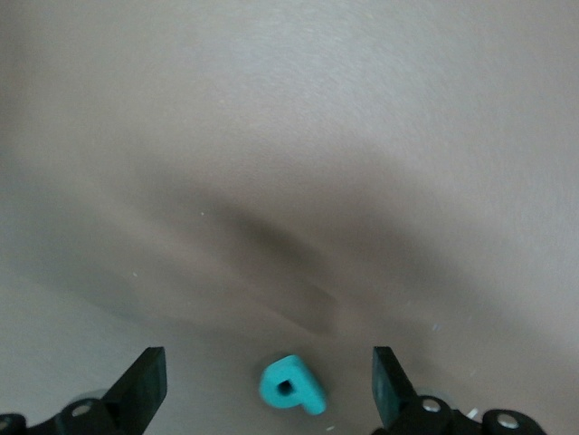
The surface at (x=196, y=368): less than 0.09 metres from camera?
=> no
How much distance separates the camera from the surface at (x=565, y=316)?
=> 158 millimetres
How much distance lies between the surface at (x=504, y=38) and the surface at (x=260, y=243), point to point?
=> 128 millimetres
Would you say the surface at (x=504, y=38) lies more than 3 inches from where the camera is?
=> yes
